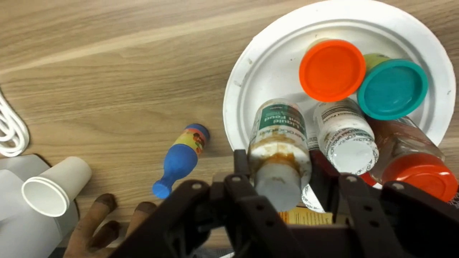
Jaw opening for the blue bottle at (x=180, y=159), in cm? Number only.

3.1

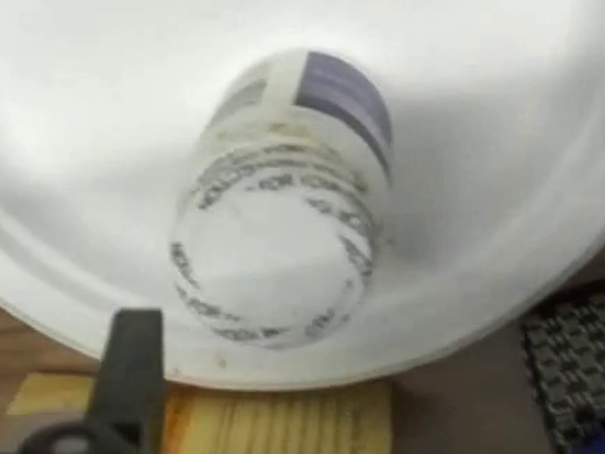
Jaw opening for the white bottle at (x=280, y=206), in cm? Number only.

3.7

